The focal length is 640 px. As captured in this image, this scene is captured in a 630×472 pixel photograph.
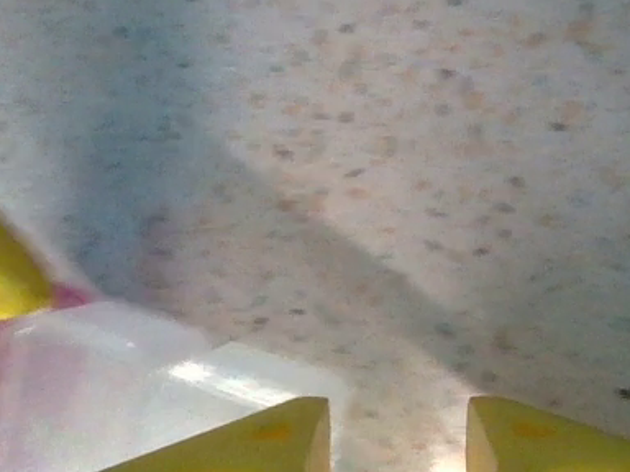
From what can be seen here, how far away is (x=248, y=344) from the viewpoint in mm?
135

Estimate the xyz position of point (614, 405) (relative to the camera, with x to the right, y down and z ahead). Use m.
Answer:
(0.042, 0.024, 0.088)

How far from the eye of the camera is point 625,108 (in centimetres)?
8.3

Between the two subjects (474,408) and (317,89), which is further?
(317,89)

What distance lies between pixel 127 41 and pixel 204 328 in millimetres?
69

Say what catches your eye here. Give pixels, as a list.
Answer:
- box (110, 389)

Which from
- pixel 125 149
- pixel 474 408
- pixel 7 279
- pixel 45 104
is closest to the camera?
pixel 474 408

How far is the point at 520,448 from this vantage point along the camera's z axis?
0.239 ft

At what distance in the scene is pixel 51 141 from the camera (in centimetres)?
17.7

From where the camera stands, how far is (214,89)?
0.136m

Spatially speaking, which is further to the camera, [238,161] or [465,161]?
[238,161]

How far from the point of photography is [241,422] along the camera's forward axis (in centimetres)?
8.5

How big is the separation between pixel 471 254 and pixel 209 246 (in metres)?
0.061

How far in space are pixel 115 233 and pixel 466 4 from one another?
10.3 cm

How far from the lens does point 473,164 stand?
99 millimetres

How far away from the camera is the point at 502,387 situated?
0.099 metres

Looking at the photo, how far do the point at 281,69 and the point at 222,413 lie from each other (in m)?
0.065

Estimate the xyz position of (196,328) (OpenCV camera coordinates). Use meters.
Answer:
(-0.025, 0.020, 0.145)
